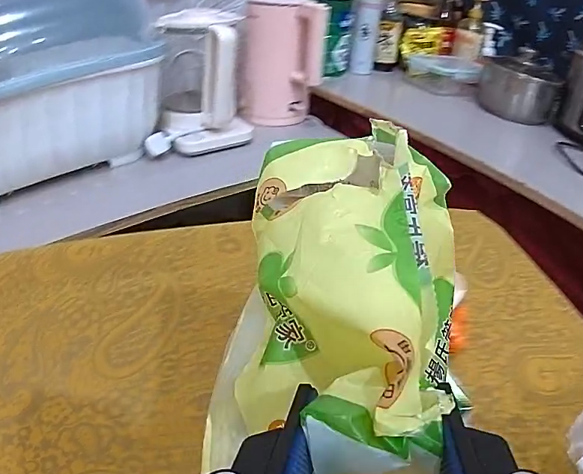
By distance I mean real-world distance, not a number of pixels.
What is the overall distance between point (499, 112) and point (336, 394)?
92.8cm

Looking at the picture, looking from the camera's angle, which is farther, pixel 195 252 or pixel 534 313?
pixel 195 252

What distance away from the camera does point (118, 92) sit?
2.031 feet

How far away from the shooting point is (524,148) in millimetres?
742

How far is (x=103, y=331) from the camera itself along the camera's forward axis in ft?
1.264

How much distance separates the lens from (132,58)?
60.5 cm

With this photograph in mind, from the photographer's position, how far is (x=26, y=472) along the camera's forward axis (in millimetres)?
264

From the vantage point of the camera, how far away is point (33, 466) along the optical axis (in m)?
0.270

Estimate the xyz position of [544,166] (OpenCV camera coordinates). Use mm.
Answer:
(414, -125, 678)

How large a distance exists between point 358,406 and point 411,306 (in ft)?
0.091

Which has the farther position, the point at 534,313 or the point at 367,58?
the point at 367,58

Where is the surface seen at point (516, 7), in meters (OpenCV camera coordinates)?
(0.598, -0.667, 1.072)

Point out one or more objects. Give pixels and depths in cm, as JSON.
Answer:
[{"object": "yellow table", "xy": [34, 389], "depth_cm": 32.6}, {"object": "dish rack", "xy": [34, 97], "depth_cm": 53.8}, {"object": "yellow-green plastic wrapper", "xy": [349, 299], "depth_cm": 11.0}]

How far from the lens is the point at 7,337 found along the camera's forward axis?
1.214 feet

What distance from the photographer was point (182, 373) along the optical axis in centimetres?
35.2

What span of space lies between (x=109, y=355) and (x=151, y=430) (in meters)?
0.089

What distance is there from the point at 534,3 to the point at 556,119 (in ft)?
1.426

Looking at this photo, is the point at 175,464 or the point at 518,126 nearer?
the point at 175,464
